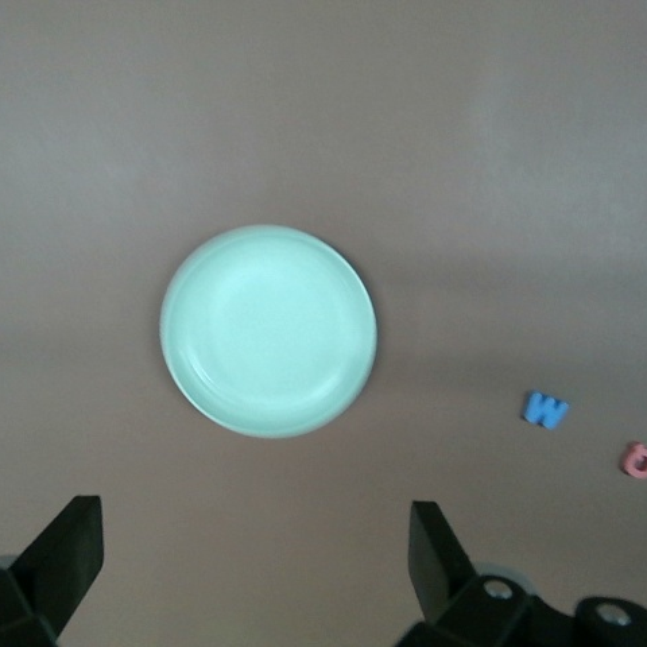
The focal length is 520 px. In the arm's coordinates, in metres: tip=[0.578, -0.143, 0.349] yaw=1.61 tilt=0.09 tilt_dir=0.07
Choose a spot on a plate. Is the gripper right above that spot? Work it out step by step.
Plate: pixel (268, 317)
Where the gripper would land: (278, 328)
Offset right in the picture ≈ -0.009 m
Offset up in the picture ≈ 0.011 m
Picture right, in the arm's axes = (cos(yaw), sin(yaw)) = (cos(1.61), sin(1.61)) = (-0.039, 0.999)
Picture up, in the arm's axes = (-sin(yaw), cos(yaw)) = (-0.999, -0.039)
Move = offset right × picture right + offset up × picture up = -0.009 × (-0.039, 0.999) + 0.011 × (-0.999, -0.039) = (-0.011, -0.009) m
Target = tip + move = (0.578, -0.143) + (-0.011, -0.009) = (0.567, -0.152) m
Length of the move = √((-0.011)² + (-0.009)²) = 0.014 m
Lined up (within 0.02 m)? 0.014 < 0.02, so yes
